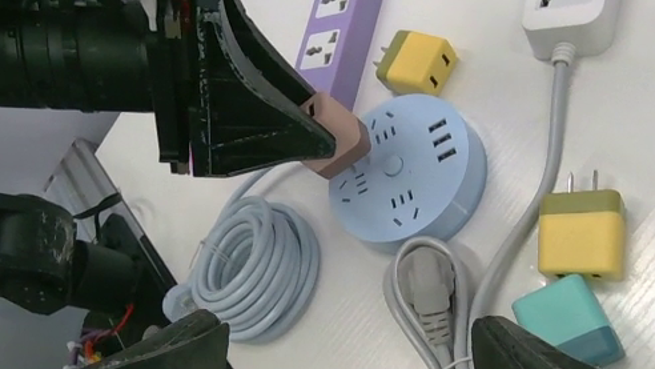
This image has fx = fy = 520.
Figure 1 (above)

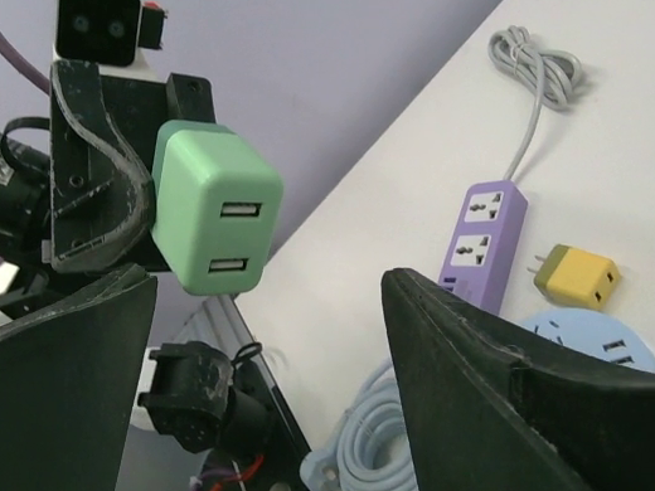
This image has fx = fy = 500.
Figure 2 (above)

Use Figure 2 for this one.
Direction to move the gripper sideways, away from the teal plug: right.
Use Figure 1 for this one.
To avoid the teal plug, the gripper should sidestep left.
